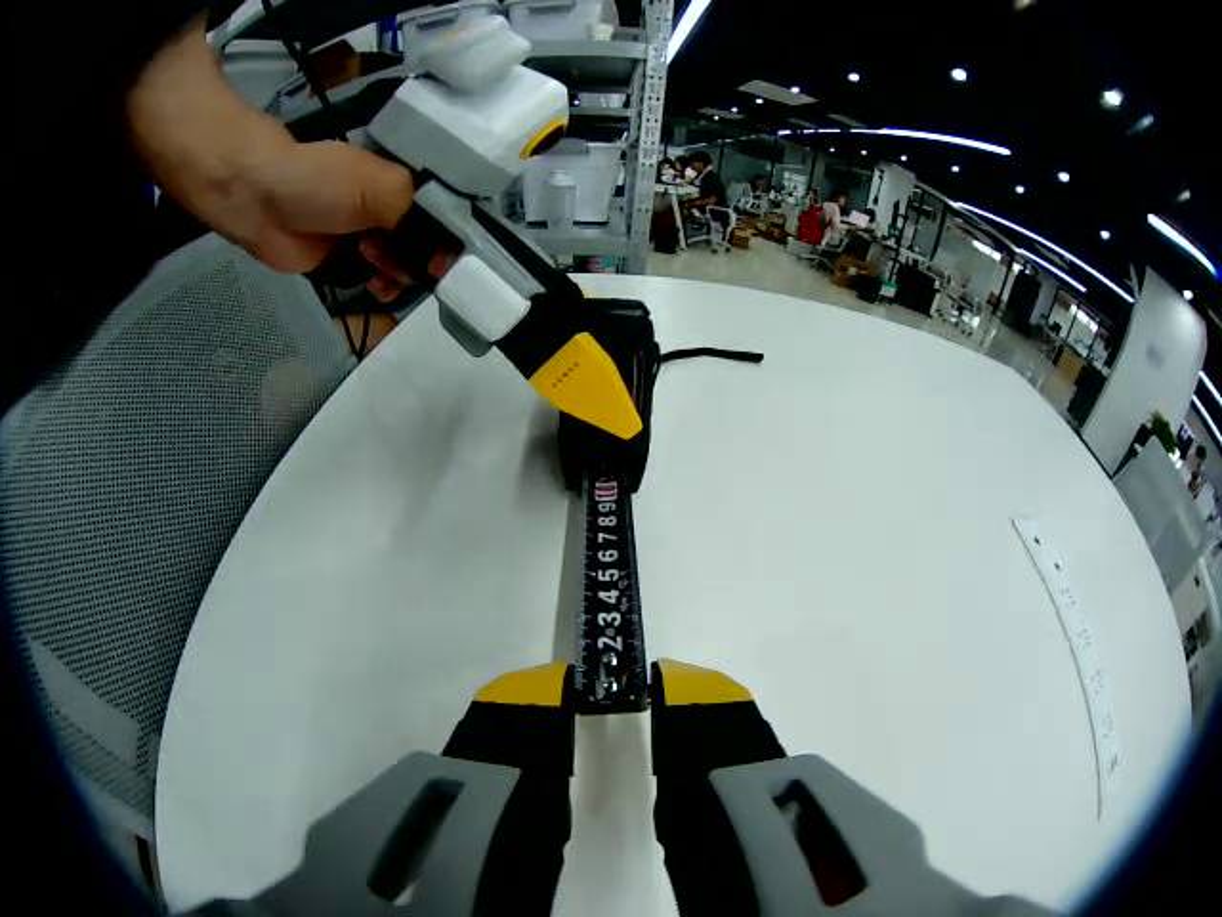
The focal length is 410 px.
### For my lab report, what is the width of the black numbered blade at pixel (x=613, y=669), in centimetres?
1.9 centimetres.

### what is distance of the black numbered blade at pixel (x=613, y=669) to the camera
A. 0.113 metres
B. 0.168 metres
A

